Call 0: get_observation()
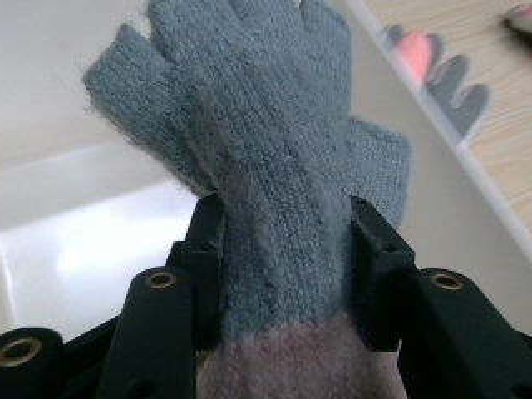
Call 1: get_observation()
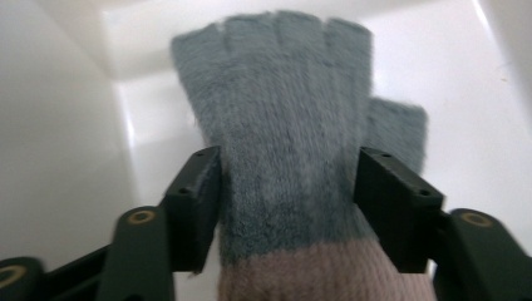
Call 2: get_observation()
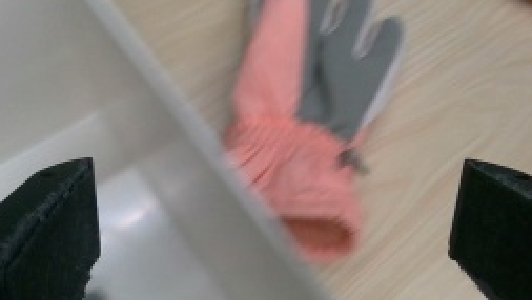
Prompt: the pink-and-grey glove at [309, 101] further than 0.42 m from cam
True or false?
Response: False.

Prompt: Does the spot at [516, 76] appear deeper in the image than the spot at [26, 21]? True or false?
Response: True.

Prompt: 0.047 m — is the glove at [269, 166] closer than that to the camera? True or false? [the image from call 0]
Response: False.

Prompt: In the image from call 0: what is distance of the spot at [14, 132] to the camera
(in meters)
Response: 0.234

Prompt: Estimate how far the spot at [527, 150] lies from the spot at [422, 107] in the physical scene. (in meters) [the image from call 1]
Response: 0.057

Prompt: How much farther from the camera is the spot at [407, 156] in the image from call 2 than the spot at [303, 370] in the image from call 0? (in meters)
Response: 0.243

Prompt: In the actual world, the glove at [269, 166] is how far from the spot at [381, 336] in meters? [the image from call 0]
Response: 0.046

